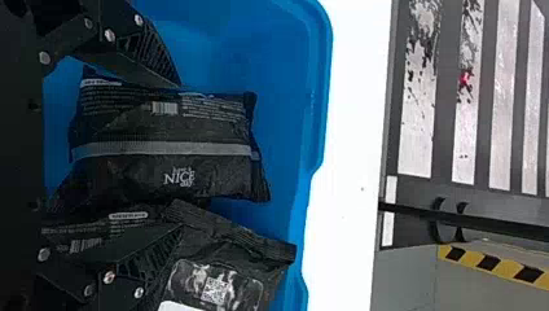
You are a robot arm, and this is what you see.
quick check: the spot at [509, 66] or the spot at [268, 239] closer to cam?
spot at [268, 239]

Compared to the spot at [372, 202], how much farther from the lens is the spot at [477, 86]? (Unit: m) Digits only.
2.00

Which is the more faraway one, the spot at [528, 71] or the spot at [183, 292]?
spot at [528, 71]

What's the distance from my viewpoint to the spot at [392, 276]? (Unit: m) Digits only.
1.65

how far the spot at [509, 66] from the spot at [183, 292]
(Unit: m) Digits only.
3.65

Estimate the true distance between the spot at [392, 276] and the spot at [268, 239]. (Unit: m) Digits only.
1.75

